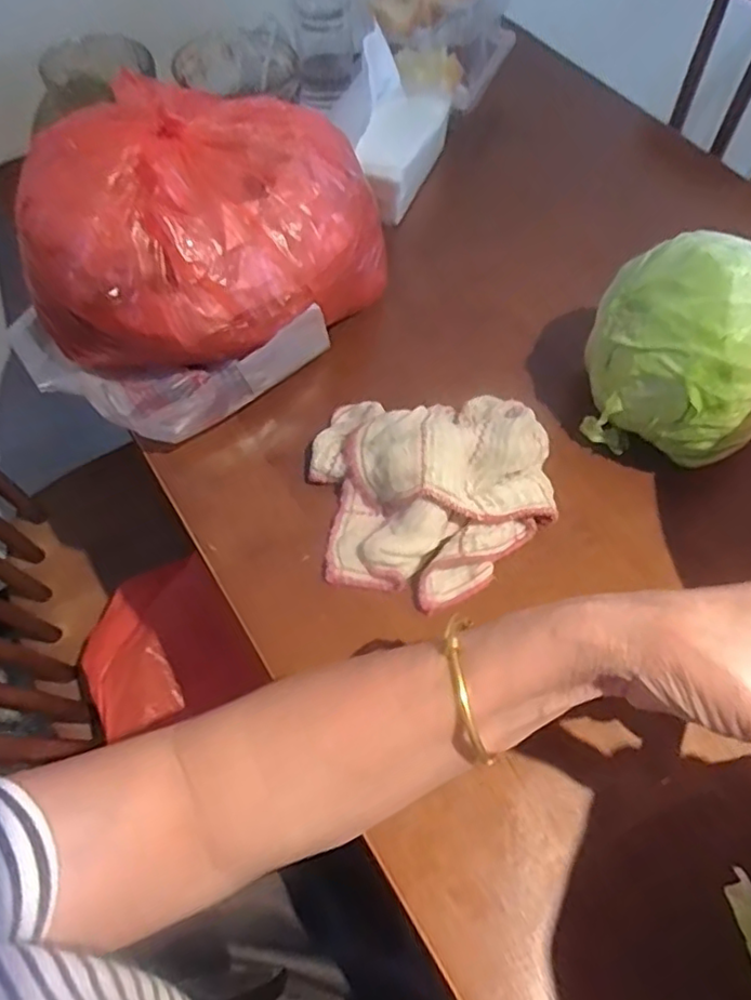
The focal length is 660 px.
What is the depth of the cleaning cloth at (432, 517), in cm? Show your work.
Edges: (309, 482), (551, 483)
Physical size ≈ 14.9 cm
Apparent size = √((551 - 309)² + (483 - 482)²) = 242 px
Distance from the camera = focal length · physical size / apparent size = 660 · 14.9 / 242 = 40.6 cm
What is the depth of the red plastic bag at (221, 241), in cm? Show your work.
Edges: (13, 219), (381, 219)
Physical size ≈ 24.4 cm
Apparent size = 381 - 13 = 368 px
Distance from the camera = focal length · physical size / apparent size = 660 · 24.4 / 368 = 43.8 cm
